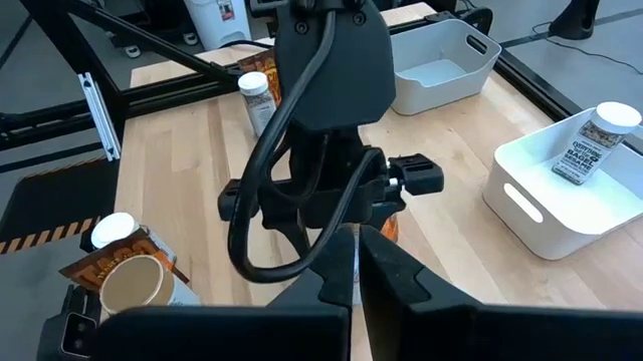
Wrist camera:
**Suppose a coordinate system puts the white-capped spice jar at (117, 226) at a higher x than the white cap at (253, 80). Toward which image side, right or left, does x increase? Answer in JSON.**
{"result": "left"}

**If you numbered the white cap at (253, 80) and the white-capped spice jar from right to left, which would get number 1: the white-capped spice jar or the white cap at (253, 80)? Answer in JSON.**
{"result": "the white cap"}

